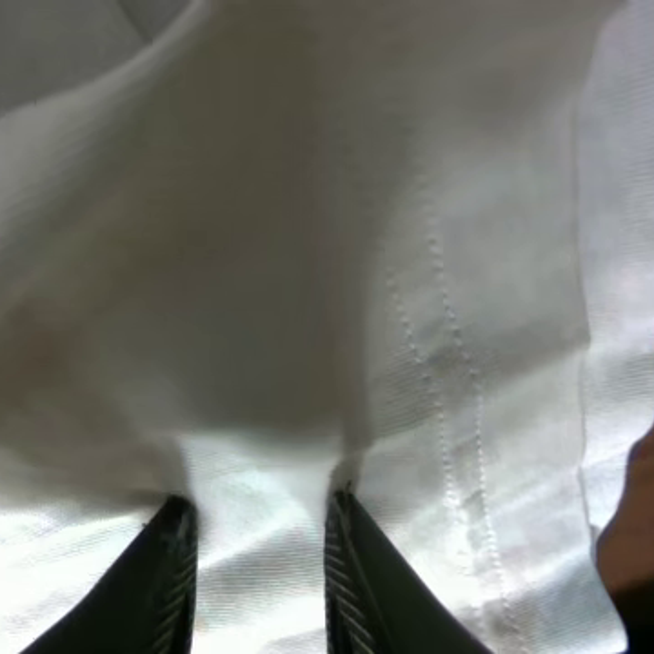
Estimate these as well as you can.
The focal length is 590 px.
Report fingertip-to-stitched hem seen at (449,366) range. Report lengths in centimetres. Answer in JSON. Answer: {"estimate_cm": 4.1}
